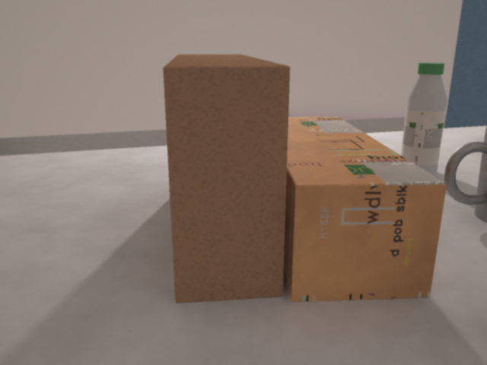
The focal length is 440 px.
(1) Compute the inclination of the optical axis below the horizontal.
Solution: Approximately 18°.
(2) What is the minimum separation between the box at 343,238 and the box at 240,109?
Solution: Approximately 0.005 m.
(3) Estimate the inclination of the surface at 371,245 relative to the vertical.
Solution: Approximately 0°.
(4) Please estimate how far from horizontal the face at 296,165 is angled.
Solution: Approximately 0°.
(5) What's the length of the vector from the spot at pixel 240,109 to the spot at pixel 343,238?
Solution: Approximately 0.105 m.
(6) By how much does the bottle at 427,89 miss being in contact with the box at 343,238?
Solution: Approximately 0.110 m.
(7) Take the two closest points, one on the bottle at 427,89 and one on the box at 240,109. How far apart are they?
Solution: Approximately 0.219 m.
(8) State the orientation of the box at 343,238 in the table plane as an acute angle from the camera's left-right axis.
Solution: Approximately 87°.
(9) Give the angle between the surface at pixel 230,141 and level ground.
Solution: Approximately 90°.
